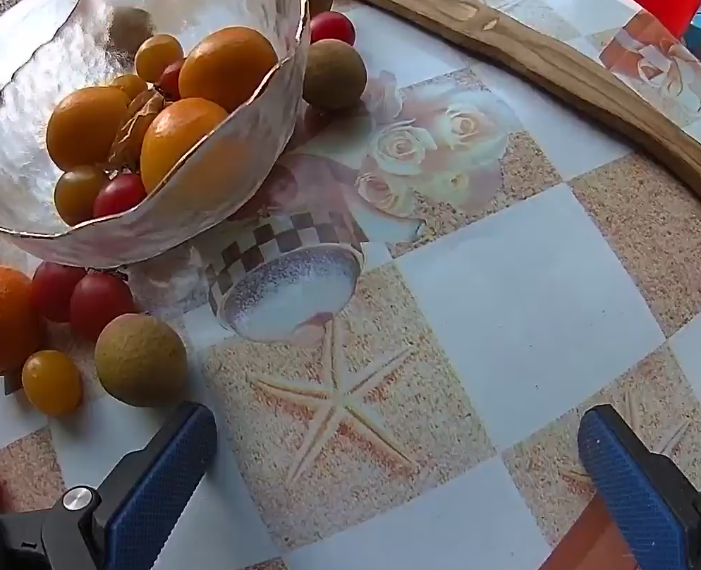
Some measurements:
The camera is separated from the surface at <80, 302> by 0.11 metres.
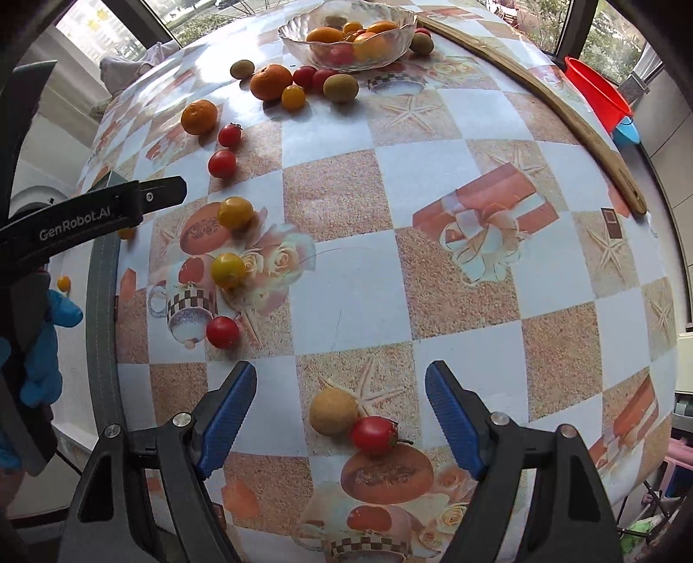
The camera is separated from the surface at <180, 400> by 0.16 metres.
